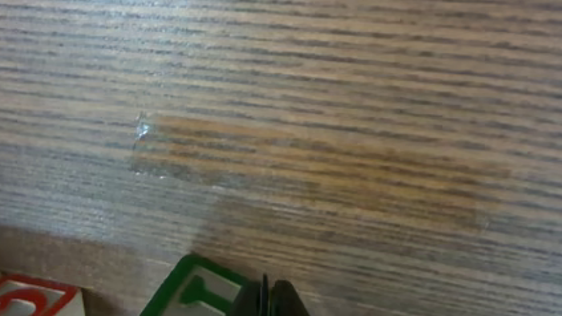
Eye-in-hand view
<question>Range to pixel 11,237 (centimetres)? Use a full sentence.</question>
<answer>From where the picture was taken, pixel 11,237 is about 13.4 centimetres away.</answer>
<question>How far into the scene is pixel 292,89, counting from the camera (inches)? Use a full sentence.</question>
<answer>Pixel 292,89 appears at a camera distance of 3.9 inches.</answer>
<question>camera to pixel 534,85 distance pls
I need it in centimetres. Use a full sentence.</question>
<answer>Seen from the camera, pixel 534,85 lies at a depth of 8.9 centimetres.</answer>
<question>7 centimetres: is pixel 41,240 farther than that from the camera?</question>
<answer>yep</answer>
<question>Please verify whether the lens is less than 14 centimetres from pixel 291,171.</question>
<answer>yep</answer>
